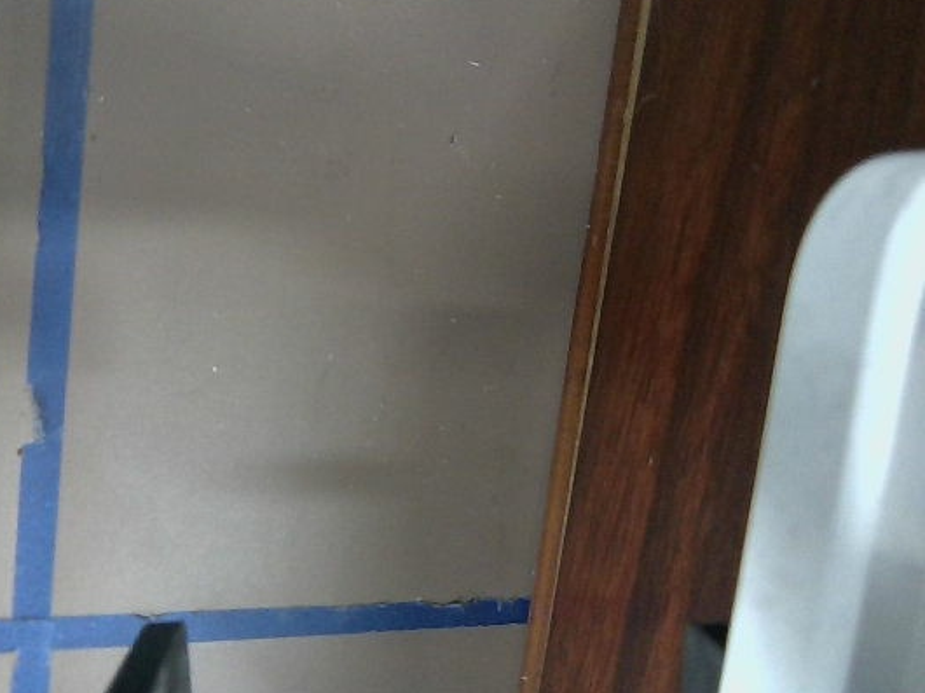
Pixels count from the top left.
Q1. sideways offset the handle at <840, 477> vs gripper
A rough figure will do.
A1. right 47 mm

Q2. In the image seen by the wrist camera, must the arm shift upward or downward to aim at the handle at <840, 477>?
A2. up

